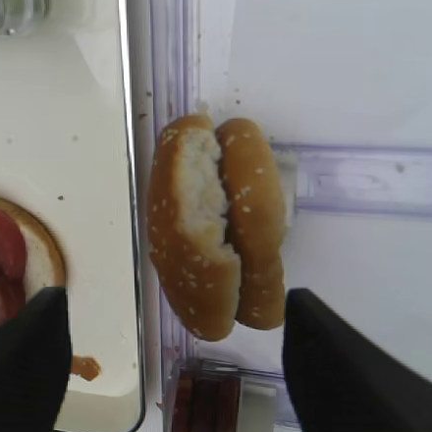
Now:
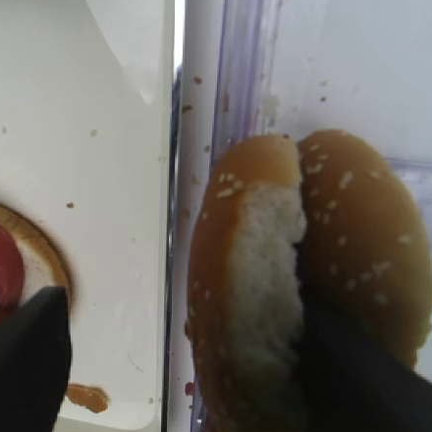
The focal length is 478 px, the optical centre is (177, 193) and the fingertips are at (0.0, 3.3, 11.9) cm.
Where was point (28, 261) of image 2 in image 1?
[29, 242]
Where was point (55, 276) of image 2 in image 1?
[51, 254]
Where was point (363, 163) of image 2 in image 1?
[241, 130]
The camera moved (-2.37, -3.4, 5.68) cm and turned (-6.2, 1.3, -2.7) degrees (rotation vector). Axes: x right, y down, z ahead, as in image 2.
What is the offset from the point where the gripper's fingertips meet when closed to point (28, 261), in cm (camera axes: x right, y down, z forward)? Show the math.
In image 1: (29, 242)
Lens distortion: small
Without the rotation = (29, 242) rotated by (6.2, -1.3, 2.7) degrees = (17, 183)
Parallax in y = 183 − 261 = -78 px
Pixels from centre = 183 − 193 = -10 px
Depth = (focal length × move down − pixels from centre × move ahead) / parallax = (478 × (-3.4) − (-10) × 5.68) / (-78) = (-1625.2 − (-56.8)) / (-78) = -1568.4 / (-78) = 20.1 cm
Right of the camera = (x − centre x) × depth / focal length = (28 − 177) × 20.1 / 478 = -6.3 cm
Down from the camera = (y − centre y) × depth / focal length = (261 − 193) × 20.1 / 478 = 2.9 cm
From the fingertips = (right, down, depth) − fingertips = (-6.3, 2.9, 20.1) − (0.0, 3.3, 11.9) = (-6.3, -0.4, 8.2) cm
If I closed now, would that point be between the fingertips? no
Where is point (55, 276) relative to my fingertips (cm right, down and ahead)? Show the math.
In image 1: (51, 254)
Lens distortion: small
Without the rotation = (51, 254) rotated by (6.2, -1.3, 2.7) degrees = (39, 196)
Parallax in y = 196 − 276 = -80 px
Pixels from centre = 196 − 193 = 3 px
Depth = (focal length × move down − pixels from centre × move ahead) / parallax = (478 × (-3.4) − 3 × 5.68) / (-80) = (-1625.2 − 17.04) / (-80) = -1642.24 / (-80) = 20.5 cm
Right of the camera = (x − centre x) × depth / focal length = (55 − 177) × 20.5 / 478 = -5.2 cm
Down from the camera = (y − centre y) × depth / focal length = (276 − 193) × 20.5 / 478 = 3.6 cm
From the fingertips = (right, down, depth) − fingertips = (-5.2, 3.6, 20.5) − (0.0, 3.3, 11.9) = (-5.2, 0.3, 8.6) cm
If I closed now, would that point be between the fingertips? no
